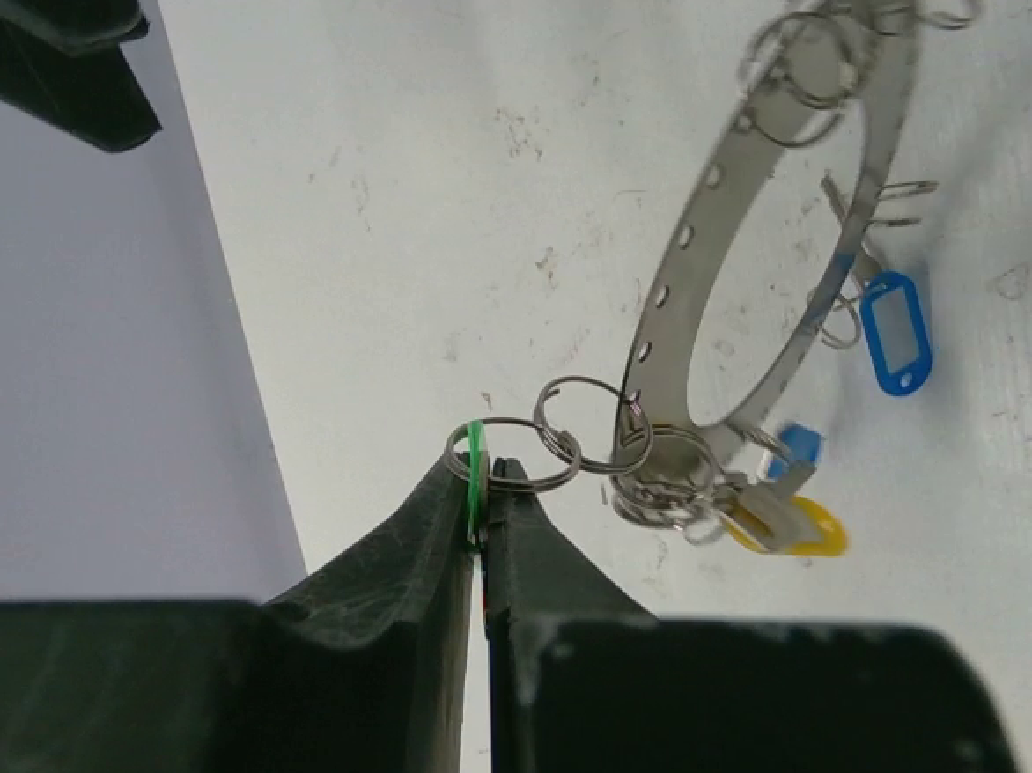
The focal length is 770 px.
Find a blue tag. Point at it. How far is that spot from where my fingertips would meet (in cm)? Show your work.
Where the fingertips would meet: pixel (483, 471), depth ≈ 14.9 cm
Blue tag: pixel (895, 330), depth ≈ 27.9 cm
Ahead = object depth − fingertip depth = 27.9 − 14.9 = 13.0 cm
Right of the fingertips ≈ 14.7 cm
Down from the fingertips ≈ -3.7 cm
Total distance = √(ahead² + right² + down²) = √(13.0² + 14.7² + (-3.7)²) = 20.0 cm
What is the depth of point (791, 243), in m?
0.30
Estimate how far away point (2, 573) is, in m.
0.54
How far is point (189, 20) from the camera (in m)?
0.59
